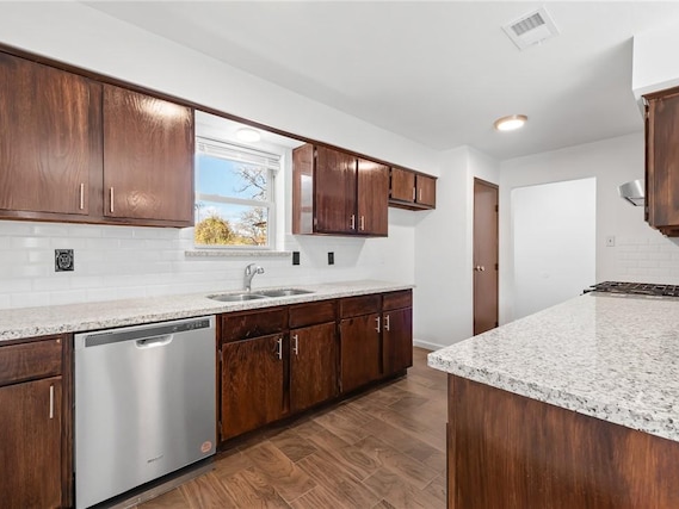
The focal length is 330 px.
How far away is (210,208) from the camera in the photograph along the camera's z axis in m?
2.64

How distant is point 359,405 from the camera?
8.68ft

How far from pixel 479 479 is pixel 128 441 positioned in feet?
5.19

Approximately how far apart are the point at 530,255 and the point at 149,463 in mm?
5957

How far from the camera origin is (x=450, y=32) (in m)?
1.93

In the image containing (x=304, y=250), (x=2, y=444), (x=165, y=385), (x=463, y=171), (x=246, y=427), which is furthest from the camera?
(x=463, y=171)

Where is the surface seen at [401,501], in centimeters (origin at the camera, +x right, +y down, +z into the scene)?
(31, 123, 165)

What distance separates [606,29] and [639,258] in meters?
2.70

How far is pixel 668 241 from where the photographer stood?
3384mm

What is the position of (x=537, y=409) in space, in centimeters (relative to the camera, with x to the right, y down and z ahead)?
(48, 38, 81)

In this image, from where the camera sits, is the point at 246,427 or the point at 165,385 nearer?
the point at 165,385

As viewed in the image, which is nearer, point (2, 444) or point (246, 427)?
point (2, 444)

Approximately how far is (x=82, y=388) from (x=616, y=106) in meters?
4.29

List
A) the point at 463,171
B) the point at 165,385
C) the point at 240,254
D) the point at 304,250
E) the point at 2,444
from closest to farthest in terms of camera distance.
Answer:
1. the point at 2,444
2. the point at 165,385
3. the point at 240,254
4. the point at 304,250
5. the point at 463,171

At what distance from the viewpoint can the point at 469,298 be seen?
3894 millimetres

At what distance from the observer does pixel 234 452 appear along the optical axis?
203 centimetres

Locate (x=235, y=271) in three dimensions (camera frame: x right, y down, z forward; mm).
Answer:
(-831, 133, 2631)

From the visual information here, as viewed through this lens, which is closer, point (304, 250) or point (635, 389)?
point (635, 389)

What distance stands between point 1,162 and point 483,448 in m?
2.28

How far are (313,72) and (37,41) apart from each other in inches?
60.0

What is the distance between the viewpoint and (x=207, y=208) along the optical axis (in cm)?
261

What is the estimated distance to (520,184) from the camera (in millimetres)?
4422

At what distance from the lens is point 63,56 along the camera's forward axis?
166 cm
